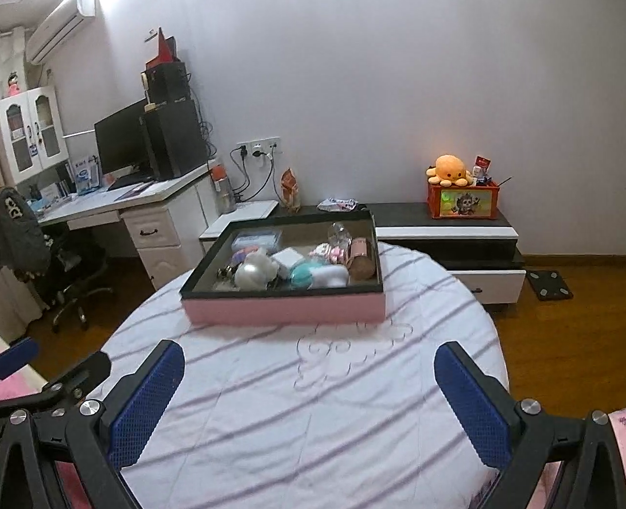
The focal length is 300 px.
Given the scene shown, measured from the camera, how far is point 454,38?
101.2cm

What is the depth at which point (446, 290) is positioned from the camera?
398 millimetres

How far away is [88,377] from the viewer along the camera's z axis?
0.12 m

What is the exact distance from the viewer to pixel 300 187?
1.56 m

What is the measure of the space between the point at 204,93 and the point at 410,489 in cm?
173.0

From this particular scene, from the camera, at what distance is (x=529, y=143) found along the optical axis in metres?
1.17

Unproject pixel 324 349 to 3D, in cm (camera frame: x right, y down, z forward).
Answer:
(1.4, 11.3, 34.4)

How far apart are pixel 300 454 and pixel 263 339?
6.65 inches

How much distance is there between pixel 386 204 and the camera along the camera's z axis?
1482 millimetres

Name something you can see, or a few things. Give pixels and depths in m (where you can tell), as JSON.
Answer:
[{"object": "teal ball", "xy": [302, 275]}, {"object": "brown cylinder", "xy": [360, 259], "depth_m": 0.442}, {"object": "low black-and-white cabinet", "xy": [449, 237], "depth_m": 1.140}, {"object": "clear packet", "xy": [257, 237]}, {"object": "white rounded toy", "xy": [251, 270], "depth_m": 0.403}, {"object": "striped white cloth", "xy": [294, 412], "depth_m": 0.273}]

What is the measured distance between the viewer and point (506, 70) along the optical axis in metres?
1.02

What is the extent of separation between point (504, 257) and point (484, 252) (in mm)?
104

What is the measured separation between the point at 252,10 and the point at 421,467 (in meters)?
1.71

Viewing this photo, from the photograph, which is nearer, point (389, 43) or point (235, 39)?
point (389, 43)

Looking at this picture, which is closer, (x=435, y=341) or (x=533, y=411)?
(x=533, y=411)

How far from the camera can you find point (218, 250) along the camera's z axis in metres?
0.52

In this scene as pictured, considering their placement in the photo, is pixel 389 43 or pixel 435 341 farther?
pixel 389 43

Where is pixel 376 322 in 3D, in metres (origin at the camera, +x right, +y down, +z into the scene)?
(0.081, 0.087, 0.371)
